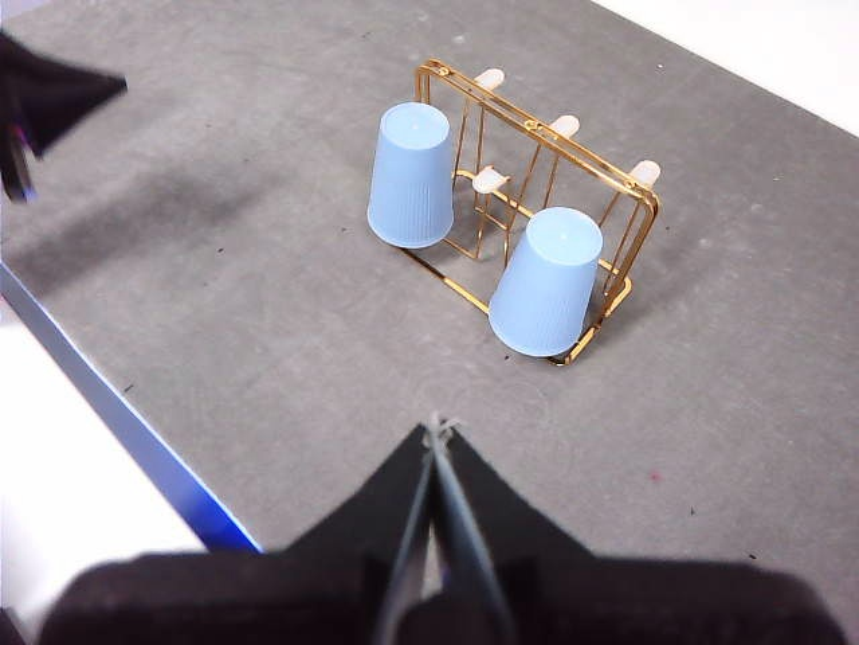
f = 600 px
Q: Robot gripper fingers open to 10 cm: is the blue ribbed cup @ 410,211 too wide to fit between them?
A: No.
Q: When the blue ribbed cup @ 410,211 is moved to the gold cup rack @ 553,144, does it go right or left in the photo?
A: Right.
